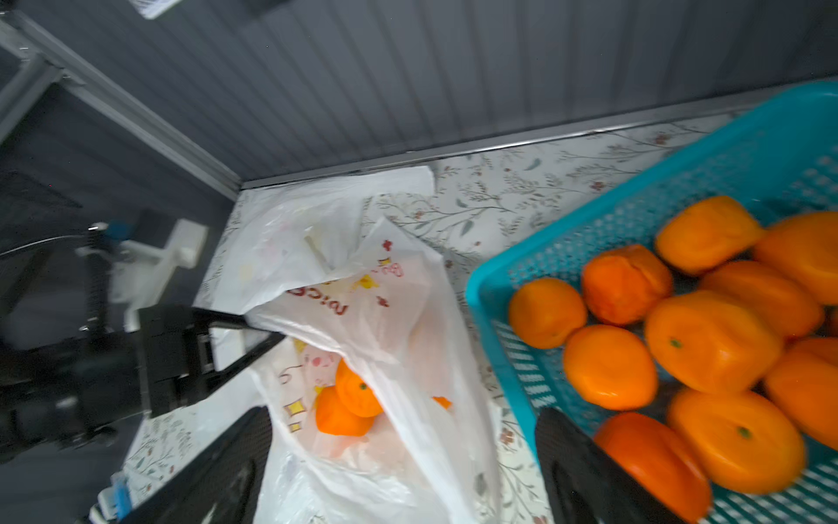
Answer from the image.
If this photo were printed across a two-page spread, which page would the teal basket at 589,217 be on, right or left?
=> Right.
After spinning the image a full circle, would the teal basket at 589,217 lie right or left of centre?
=> Right.
